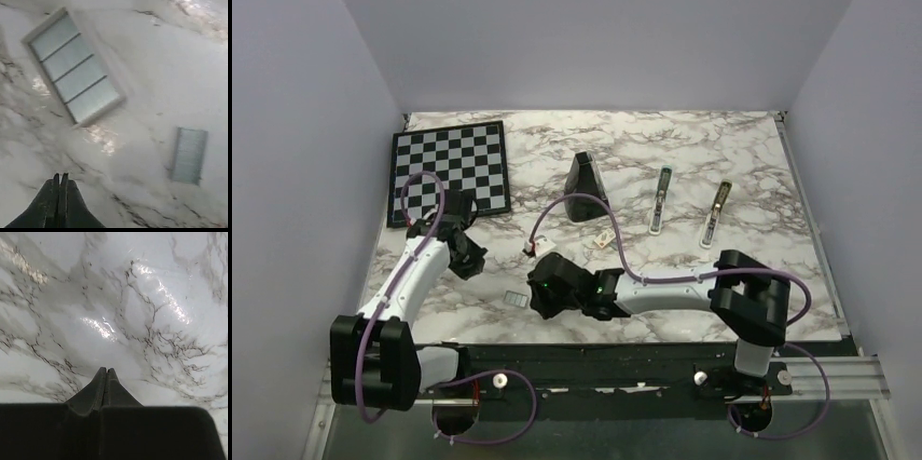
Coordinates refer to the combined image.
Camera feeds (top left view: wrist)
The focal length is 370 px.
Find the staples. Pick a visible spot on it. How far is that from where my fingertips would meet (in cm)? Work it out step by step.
Where the fingertips would meet: at (60, 189), depth: about 14.9 cm
Staples: at (188, 155), depth: about 17.6 cm
Forward = object depth - fingertip depth = 17.6 - 14.9 = 2.7 cm
Right of the fingertips: about 6.0 cm
Down from the fingertips: about -1.3 cm
Total distance = sqrt(forward^2 + right^2 + down^2) = sqrt(2.7^2 + 6.0^2 + (-1.3)^2) = 6.7 cm
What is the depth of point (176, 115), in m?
0.177
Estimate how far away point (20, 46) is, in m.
0.203
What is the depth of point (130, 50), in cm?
18.2
